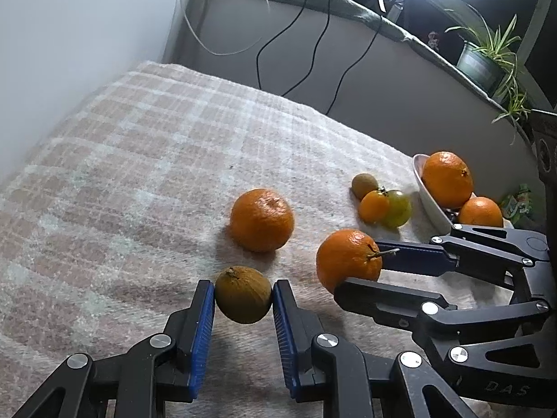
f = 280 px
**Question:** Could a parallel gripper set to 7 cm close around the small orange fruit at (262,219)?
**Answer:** yes

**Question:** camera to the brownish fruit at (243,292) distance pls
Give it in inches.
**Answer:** approx. 4.5 in

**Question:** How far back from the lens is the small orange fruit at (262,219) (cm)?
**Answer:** approx. 15.8 cm

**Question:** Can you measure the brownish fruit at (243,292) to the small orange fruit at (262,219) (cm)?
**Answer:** approx. 5.4 cm

